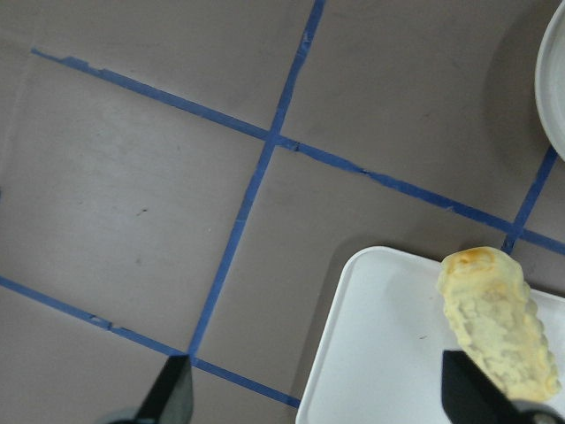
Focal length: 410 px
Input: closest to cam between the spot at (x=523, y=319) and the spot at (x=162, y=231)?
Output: the spot at (x=523, y=319)
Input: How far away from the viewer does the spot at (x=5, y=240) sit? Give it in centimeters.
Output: 42.2 centimeters
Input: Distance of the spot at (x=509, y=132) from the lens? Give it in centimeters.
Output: 35.4 centimeters
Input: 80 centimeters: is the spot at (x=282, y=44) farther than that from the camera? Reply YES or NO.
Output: NO
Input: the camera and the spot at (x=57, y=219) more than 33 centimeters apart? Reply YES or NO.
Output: YES
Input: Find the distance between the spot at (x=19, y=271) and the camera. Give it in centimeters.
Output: 42.6 centimeters
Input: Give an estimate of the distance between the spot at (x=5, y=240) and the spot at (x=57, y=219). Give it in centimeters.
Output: 6.4 centimeters
